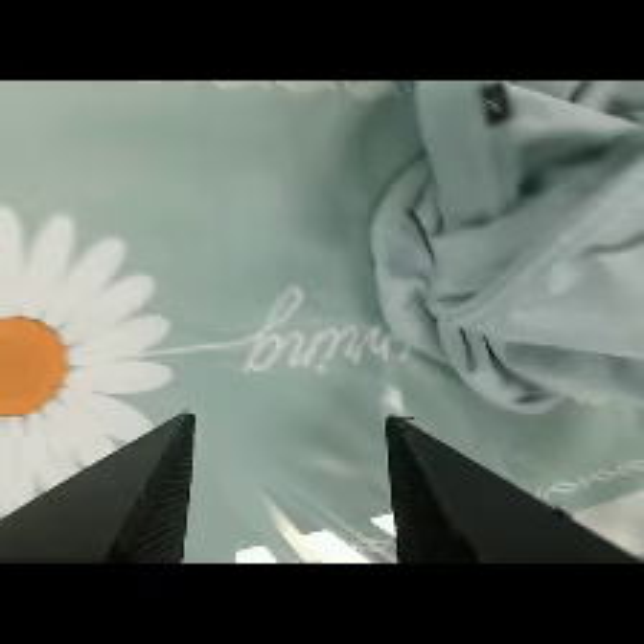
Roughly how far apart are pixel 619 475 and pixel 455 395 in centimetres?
15.6

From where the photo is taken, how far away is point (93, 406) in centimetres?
27.7

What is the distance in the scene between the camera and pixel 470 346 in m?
0.359

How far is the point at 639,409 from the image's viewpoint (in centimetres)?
45.0

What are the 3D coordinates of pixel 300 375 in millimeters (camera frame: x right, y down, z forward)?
(0, 19, 322)

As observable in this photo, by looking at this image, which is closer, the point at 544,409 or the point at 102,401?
the point at 102,401

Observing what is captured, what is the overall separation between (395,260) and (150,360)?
13.1cm

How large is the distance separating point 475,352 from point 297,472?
11.3cm

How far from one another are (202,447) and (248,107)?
14.8cm

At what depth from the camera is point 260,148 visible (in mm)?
302

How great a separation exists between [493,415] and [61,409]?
0.231m

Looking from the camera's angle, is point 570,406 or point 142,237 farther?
point 570,406

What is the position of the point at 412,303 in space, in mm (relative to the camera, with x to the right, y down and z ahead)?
(57, -15, 350)

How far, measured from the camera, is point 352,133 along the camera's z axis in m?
0.323

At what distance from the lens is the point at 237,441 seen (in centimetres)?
30.9

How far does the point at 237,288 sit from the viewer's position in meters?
0.302

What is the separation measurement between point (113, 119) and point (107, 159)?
0.016 meters

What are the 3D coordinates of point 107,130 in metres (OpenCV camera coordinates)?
(-0.075, -0.079, 0.270)

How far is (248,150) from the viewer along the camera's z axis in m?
0.299

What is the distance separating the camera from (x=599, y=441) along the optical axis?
0.431 m
